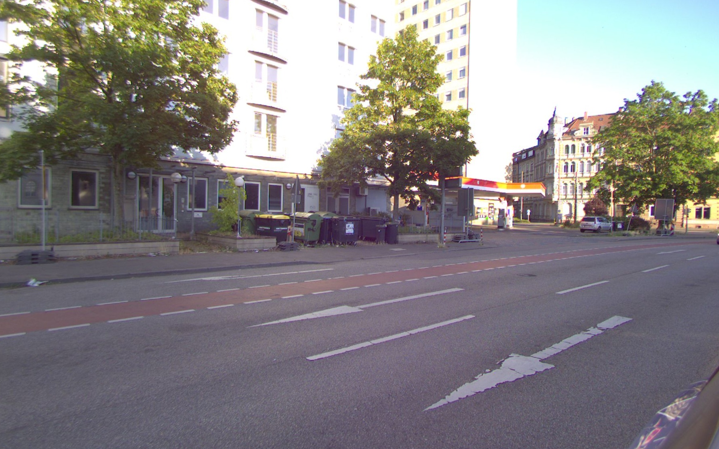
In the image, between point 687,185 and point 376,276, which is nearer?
point 376,276

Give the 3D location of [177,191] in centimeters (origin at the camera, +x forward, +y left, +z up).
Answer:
(1922, 888, 156)

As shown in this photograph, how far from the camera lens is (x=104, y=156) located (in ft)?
55.6

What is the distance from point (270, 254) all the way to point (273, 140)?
12301 mm

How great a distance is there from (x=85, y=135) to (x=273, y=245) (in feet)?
24.9

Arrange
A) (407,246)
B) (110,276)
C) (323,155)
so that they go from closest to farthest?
(110,276), (407,246), (323,155)

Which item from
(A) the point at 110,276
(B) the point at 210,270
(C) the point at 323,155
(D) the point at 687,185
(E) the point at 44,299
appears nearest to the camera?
(E) the point at 44,299

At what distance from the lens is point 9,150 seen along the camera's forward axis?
11368 mm

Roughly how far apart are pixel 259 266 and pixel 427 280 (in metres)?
5.56

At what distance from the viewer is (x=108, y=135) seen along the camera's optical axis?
38.3 ft

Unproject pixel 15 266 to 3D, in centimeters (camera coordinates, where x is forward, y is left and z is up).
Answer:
(1009, 888, -104)

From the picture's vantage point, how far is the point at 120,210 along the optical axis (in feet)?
44.3

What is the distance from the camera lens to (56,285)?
8.64 m

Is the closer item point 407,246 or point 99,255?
point 99,255

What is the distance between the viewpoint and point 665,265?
42.8ft

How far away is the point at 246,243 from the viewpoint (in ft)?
50.2

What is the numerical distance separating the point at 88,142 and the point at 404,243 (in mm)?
14001

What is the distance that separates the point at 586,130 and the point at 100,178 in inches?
3407

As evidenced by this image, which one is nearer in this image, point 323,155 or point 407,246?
point 407,246

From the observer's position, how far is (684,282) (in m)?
9.58

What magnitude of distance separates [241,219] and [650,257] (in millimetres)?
16590

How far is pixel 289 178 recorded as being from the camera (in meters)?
23.5

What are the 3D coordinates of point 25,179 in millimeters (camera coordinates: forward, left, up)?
(15239, 13061, 1676)
